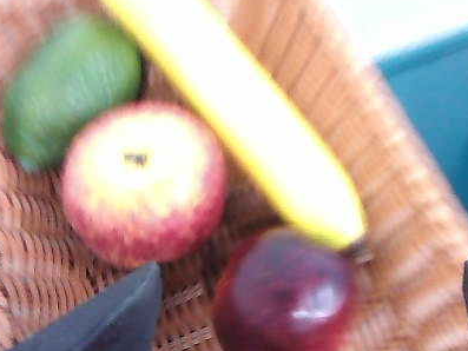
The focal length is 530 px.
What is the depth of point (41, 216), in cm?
25.5
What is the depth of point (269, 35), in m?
0.318
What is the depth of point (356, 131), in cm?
26.8
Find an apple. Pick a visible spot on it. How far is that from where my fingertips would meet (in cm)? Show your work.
Where the fingertips would meet: at (318, 275), depth ≈ 12.3 cm
Apple: at (144, 176), depth ≈ 21.7 cm
Forward = object depth - fingertip depth = 21.7 - 12.3 = 9.4 cm
Right of the fingertips ≈ -7.0 cm
Down from the fingertips ≈ -1.8 cm
Distance = sqrt(forward^2 + right^2 + down^2) = sqrt(9.4^2 + (-7.0)^2 + (-1.8)^2) = 11.9 cm
